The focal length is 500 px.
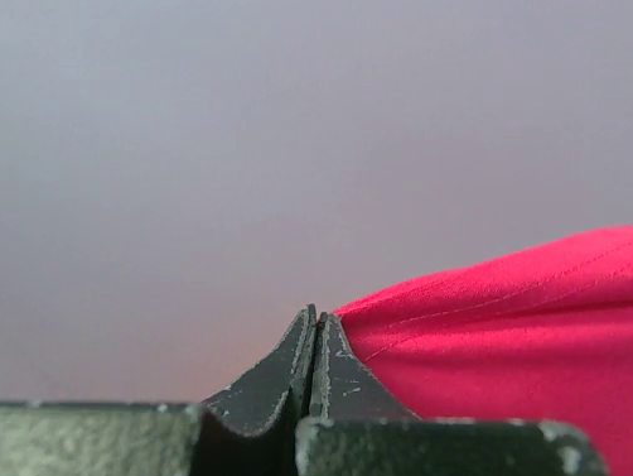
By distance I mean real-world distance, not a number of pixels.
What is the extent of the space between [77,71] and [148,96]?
0.057m

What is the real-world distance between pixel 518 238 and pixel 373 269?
0.627 feet

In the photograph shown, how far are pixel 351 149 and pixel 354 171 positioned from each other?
0.92 inches

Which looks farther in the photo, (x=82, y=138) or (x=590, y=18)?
(x=590, y=18)

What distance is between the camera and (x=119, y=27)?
41.5 cm

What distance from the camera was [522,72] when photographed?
497 millimetres

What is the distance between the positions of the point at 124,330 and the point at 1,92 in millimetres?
246

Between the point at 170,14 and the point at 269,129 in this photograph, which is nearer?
the point at 170,14

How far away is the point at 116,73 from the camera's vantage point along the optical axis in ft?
1.410

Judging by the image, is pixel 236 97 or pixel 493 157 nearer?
pixel 236 97

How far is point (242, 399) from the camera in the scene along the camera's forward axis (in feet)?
0.264

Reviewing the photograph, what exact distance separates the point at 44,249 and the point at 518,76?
1.611 feet

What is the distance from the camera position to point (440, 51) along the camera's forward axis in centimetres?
47.1

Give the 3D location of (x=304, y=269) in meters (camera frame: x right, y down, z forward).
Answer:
(-0.013, 0.035, 0.545)

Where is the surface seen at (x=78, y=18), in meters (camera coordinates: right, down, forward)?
(-0.188, -0.173, 0.406)

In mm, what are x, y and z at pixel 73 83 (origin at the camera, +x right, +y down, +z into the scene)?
(-203, -128, 427)

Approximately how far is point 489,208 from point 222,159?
308mm

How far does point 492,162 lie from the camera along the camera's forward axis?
53.9 centimetres

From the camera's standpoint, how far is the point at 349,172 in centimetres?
50.3

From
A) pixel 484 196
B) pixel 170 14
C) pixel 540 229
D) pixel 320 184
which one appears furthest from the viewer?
pixel 540 229

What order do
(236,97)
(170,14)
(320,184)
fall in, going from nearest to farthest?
(170,14), (236,97), (320,184)

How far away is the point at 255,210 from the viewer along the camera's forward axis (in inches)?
19.57

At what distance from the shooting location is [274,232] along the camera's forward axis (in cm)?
51.4
